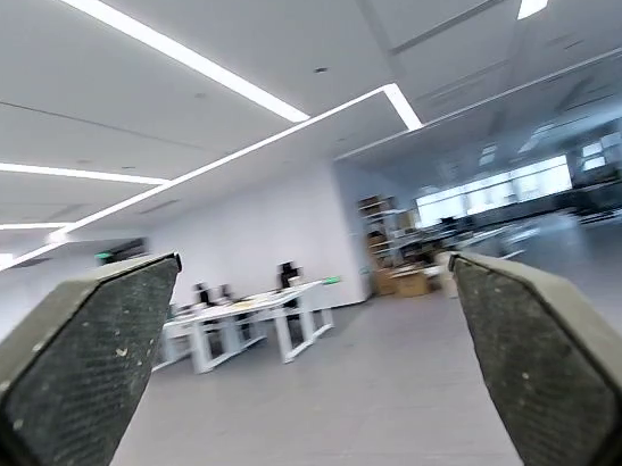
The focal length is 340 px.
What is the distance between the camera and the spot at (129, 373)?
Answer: About 0.074 m from the camera.
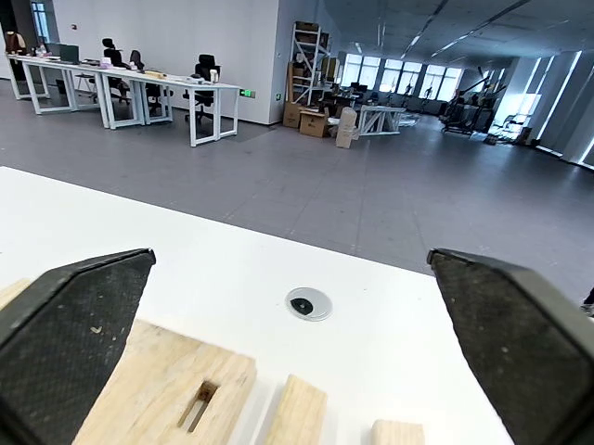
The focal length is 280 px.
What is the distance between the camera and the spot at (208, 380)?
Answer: About 0.220 m from the camera.
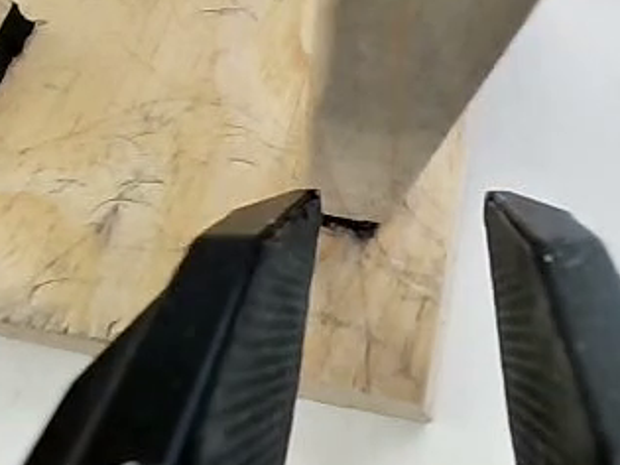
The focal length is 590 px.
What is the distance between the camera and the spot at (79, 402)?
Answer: About 0.065 m from the camera.
